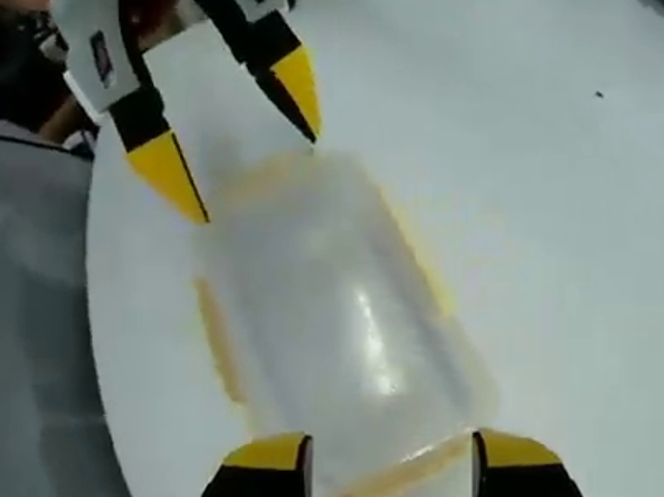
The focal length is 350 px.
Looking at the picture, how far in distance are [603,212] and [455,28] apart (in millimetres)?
313

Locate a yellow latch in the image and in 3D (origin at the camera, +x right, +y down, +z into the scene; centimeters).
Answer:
(392,476), at (3.2, 14.0, 18.0)

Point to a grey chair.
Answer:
(4, 359)

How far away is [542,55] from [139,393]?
0.565 metres

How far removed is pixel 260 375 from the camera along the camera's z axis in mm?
223

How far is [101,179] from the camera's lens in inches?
14.05

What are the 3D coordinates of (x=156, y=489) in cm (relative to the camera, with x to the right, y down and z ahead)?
(-14.3, 17.5, 19.4)

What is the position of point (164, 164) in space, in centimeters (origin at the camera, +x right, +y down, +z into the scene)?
(-7.2, -3.6, 13.5)

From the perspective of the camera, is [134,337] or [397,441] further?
[134,337]

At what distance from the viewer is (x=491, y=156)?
274 millimetres

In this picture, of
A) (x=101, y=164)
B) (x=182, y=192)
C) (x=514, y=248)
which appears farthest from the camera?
(x=101, y=164)

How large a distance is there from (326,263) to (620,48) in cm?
57.4

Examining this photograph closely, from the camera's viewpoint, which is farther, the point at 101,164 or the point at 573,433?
the point at 101,164

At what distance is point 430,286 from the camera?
0.231 metres

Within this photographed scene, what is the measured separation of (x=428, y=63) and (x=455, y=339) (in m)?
0.304

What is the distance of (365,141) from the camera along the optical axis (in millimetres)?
300

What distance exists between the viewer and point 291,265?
0.257 m

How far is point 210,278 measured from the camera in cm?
26.4

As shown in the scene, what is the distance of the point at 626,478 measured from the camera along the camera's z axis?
0.450 feet
